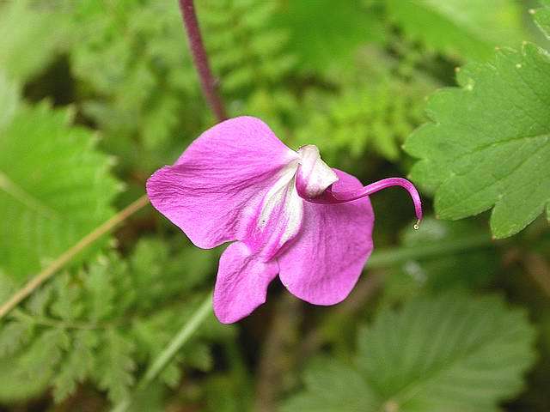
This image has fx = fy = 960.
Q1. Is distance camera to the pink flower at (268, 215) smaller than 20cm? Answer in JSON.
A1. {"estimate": true}

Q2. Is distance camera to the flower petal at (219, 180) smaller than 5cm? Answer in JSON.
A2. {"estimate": false}

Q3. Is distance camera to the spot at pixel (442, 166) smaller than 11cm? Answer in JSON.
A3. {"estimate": true}

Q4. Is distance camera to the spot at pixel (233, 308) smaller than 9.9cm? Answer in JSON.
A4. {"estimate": true}

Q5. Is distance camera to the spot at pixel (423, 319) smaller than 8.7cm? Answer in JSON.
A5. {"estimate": false}

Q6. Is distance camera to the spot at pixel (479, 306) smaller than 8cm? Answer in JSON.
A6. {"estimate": false}

